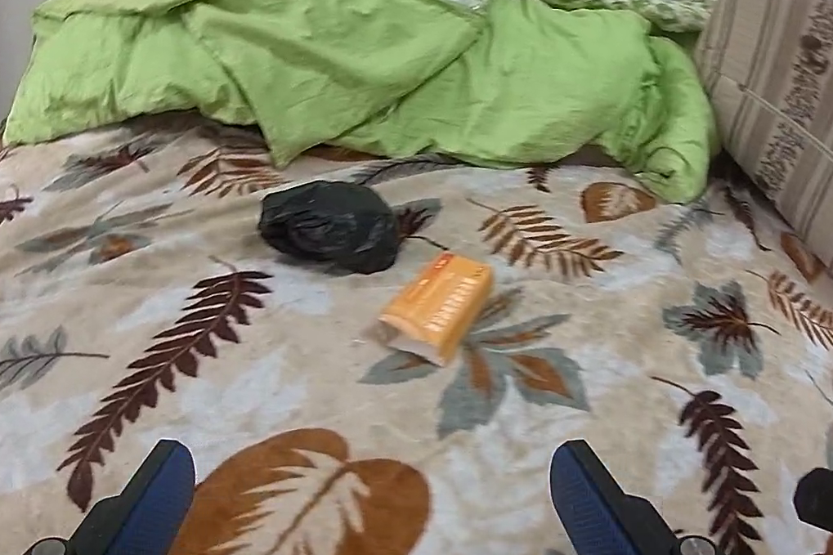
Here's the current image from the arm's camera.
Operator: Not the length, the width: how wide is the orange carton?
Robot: 2.2 in
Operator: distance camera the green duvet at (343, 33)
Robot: 21.7 in
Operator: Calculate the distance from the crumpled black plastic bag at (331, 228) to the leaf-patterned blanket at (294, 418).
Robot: 6.1 in
